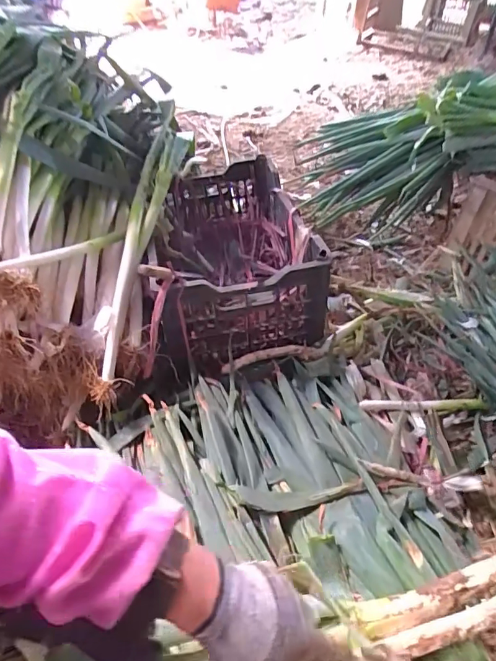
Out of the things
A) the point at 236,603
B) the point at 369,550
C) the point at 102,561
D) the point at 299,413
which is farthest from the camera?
the point at 299,413

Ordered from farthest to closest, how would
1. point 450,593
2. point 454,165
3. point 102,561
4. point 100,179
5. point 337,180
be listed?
1. point 337,180
2. point 454,165
3. point 100,179
4. point 450,593
5. point 102,561

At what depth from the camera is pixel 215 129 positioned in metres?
1.939

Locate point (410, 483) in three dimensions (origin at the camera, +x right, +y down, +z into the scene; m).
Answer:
(0.262, 0.247, 0.754)

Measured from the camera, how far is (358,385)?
3.084ft

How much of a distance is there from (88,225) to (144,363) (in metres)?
0.420

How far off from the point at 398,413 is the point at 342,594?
0.392 m

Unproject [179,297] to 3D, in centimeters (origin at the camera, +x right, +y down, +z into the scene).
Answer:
(-12.1, -5.8, 82.8)

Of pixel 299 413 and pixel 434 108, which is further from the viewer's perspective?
pixel 434 108

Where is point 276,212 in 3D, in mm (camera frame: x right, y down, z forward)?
(77, -315, 1252)

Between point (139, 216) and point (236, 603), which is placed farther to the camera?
point (139, 216)

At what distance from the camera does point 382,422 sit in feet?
2.911

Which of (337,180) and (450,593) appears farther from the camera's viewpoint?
(337,180)

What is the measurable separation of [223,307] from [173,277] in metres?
0.141

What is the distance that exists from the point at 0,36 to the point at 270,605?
3.248 feet

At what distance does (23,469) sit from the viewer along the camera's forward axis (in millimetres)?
319

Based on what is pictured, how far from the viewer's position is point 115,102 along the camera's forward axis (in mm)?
1228

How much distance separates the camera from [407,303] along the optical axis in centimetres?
101.6

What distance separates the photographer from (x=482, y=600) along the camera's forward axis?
53.6cm

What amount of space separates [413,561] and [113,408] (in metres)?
0.524

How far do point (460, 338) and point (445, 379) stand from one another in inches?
3.79

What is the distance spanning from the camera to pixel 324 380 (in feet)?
2.919

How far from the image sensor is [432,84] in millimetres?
2494
